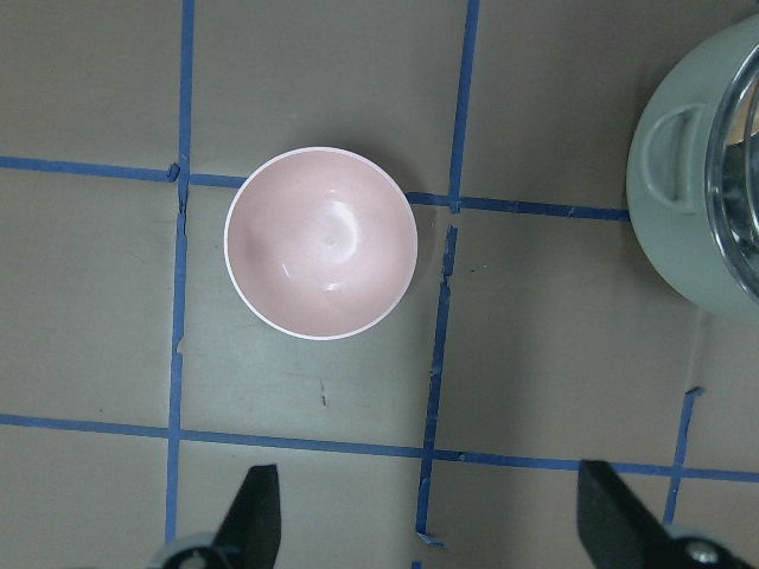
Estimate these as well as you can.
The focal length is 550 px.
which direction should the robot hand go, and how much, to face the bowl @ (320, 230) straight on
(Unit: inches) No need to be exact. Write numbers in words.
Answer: Left: three inches; up: three inches
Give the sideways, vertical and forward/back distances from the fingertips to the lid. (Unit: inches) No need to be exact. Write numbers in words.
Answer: Right: nine inches; up: five inches; forward: nine inches
